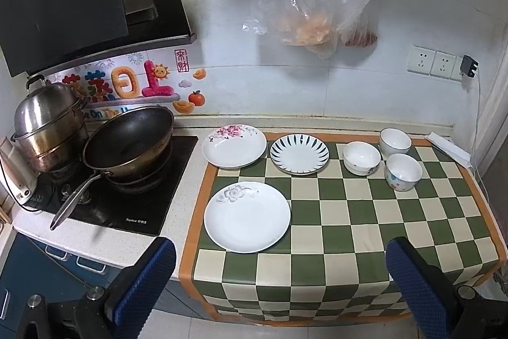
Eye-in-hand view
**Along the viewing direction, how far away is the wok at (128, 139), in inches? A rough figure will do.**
About 29 in

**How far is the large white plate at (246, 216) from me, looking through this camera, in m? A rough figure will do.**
About 0.62 m

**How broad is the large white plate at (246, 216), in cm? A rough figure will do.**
About 21 cm

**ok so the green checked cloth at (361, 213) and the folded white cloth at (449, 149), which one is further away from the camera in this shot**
The folded white cloth

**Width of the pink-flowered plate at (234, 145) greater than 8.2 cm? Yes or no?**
Yes

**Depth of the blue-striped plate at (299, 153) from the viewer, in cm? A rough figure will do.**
About 79 cm

